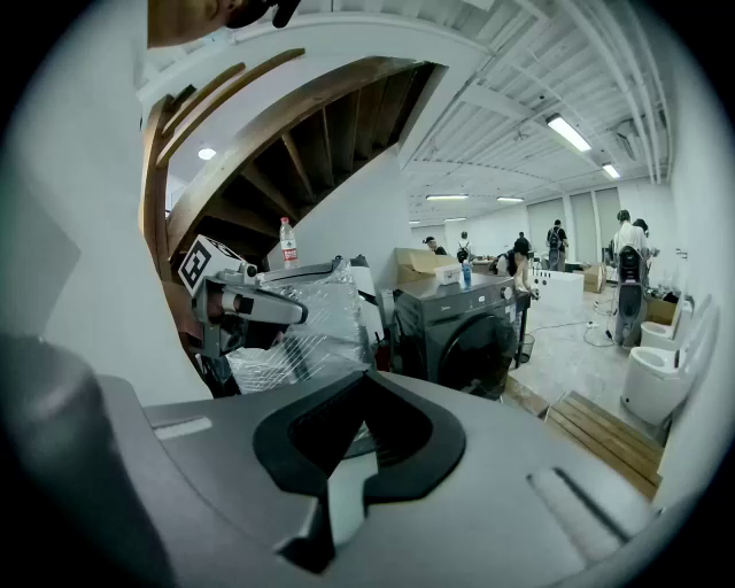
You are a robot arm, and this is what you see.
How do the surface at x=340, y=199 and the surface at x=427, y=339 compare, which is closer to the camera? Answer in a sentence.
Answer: Looking at the surface at x=340, y=199 and the surface at x=427, y=339, the camera sits closer to the surface at x=427, y=339.
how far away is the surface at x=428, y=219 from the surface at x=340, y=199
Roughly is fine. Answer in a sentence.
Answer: The direct distance between the surface at x=340, y=199 and the surface at x=428, y=219 works out to 5.1 metres.
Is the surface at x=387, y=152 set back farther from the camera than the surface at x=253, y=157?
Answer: yes
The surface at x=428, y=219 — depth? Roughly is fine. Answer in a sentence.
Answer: The distance from the camera to the surface at x=428, y=219 is 6.1 metres.
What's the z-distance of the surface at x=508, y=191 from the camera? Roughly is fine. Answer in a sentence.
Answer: In camera coordinates, the surface at x=508, y=191 has a depth of 3.8 metres.
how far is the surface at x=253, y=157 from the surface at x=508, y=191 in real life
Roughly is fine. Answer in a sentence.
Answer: Measured in 3D, the distance from the surface at x=508, y=191 to the surface at x=253, y=157 is 6.0 metres.
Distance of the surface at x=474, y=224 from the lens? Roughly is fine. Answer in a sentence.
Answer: The estimated depth of the surface at x=474, y=224 from the camera is 5.5 metres.
